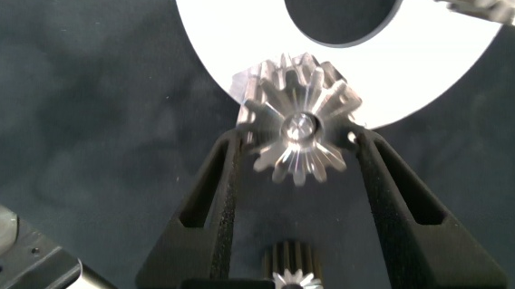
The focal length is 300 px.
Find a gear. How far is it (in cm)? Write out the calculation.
Pixel: (300, 103)
Edges: (243, 106), (350, 132)
Size in the image = sqrt((350 - 243)^2 + (132 - 106)^2) = 110 px
Physical size ≈ 4.4 cm
Distance = focal length * physical size / size in the image = 300 * 4.4 / 110 = 12.0 cm
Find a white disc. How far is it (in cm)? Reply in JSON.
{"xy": [401, 68], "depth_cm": 13.5}
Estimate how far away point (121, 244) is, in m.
0.210
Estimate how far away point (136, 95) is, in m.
0.151
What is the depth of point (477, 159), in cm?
16.9
